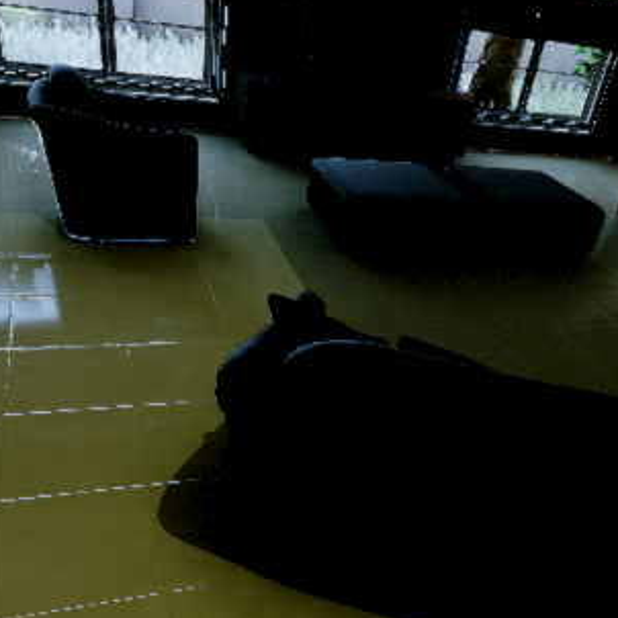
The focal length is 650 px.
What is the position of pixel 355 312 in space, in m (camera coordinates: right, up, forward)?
(0.27, -0.05, 3.80)

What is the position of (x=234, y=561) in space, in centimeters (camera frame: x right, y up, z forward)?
(-25, -84, 207)

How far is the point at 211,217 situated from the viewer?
4.80m

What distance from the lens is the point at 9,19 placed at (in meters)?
11.6

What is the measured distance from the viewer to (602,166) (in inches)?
310

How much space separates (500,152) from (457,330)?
4.61m

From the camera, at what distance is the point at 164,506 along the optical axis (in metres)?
2.27

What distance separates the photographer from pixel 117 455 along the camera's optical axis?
2.48 m

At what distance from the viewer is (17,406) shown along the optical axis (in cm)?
269

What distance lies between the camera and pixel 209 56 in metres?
6.56

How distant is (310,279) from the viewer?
13.5 ft

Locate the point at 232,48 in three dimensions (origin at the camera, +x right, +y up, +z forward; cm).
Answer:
(-67, 227, 656)

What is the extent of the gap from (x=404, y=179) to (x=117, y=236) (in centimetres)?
202

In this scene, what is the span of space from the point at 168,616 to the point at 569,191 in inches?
178

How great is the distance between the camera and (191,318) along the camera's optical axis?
11.5 feet
